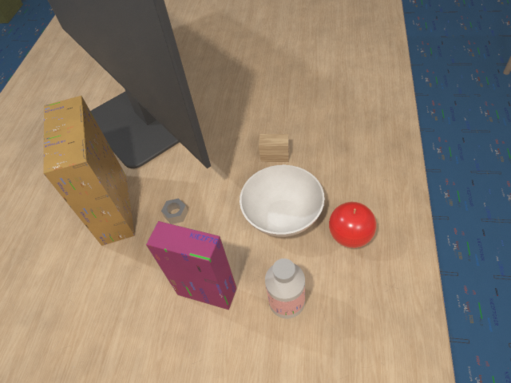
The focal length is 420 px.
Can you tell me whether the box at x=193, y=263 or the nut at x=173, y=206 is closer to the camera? The box.
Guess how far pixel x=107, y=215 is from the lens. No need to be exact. 68 centimetres.
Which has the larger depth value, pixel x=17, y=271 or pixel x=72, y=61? Pixel x=72, y=61.
